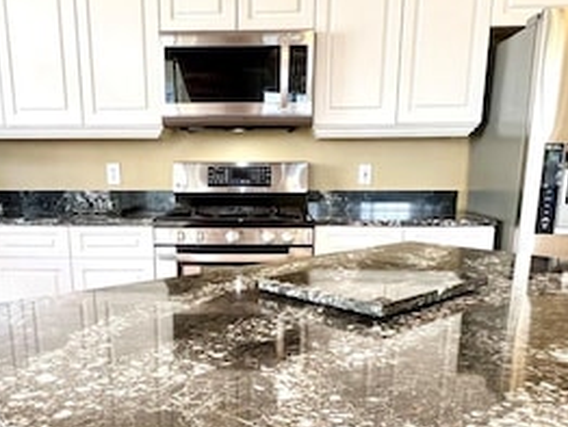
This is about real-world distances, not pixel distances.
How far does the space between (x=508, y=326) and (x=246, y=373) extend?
52cm

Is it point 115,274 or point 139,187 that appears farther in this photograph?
point 139,187

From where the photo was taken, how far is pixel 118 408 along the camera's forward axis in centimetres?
63

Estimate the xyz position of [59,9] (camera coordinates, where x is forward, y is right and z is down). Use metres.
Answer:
(3.08, -1.19, -1.03)

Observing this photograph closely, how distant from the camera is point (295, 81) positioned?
3.03 meters

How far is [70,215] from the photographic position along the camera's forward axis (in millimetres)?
3144

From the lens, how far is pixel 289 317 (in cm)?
104

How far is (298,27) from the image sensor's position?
3.12 metres

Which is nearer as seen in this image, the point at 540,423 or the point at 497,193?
the point at 540,423

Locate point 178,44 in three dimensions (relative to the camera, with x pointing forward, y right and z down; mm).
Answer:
(3002, -549, -822)

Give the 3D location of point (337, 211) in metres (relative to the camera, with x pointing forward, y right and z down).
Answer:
(3.49, 0.30, 0.02)

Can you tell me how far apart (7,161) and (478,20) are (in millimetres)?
2740

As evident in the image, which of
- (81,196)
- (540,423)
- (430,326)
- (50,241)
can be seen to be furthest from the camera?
(81,196)

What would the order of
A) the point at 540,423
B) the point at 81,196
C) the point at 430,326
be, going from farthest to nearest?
the point at 81,196
the point at 430,326
the point at 540,423

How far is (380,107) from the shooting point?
318cm

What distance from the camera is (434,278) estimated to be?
4.33 ft

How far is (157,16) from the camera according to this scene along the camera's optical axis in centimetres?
309

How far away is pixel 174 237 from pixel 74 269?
57 centimetres

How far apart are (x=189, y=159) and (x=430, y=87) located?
1.39 metres

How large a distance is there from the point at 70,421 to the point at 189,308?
0.50 metres

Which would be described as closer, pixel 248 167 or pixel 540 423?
pixel 540 423

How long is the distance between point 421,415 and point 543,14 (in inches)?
97.4

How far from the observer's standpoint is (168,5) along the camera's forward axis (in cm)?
309
